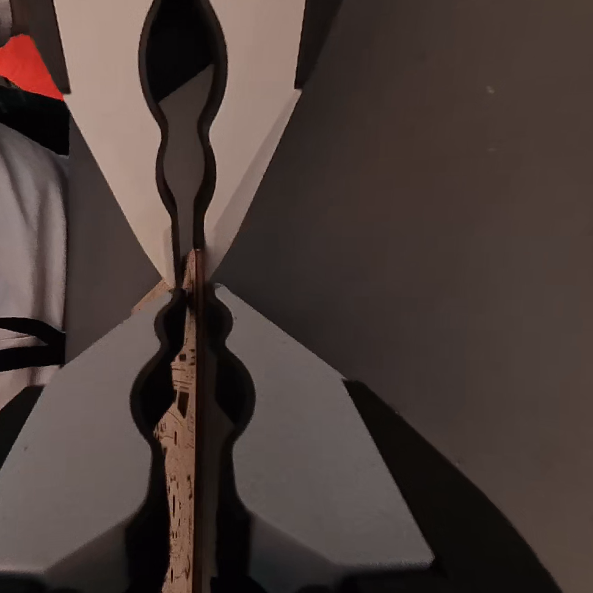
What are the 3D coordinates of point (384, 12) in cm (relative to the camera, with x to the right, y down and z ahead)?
(3.2, -11.7, 22.7)

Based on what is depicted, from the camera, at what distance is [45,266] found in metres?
0.347

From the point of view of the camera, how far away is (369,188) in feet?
0.717

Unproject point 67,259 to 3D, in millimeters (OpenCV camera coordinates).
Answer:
(-184, -29, 366)

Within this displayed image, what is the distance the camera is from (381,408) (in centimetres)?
9.4

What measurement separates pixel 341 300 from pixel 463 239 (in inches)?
2.05

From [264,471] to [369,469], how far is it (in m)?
0.017

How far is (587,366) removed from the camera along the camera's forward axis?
167 mm

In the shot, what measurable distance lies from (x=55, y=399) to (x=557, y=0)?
0.200 meters

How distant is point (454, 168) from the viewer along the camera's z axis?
20.0 cm

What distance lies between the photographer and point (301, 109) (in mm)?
247

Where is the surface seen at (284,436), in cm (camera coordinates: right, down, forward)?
(-0.3, 2.4, 8.3)

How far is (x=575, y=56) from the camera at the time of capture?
7.20 inches

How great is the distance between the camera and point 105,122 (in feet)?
0.413

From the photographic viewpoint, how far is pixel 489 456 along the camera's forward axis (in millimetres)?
177
